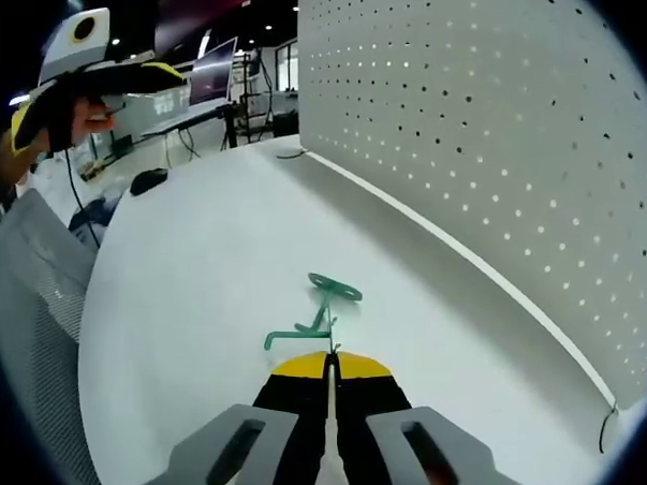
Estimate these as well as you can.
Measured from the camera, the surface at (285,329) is 154 millimetres away.
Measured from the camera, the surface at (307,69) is 323 millimetres away.
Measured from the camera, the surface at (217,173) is 395 millimetres away.
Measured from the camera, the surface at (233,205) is 293 millimetres away.
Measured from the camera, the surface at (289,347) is 143 millimetres away.
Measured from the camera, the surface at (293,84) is 4601 millimetres away.
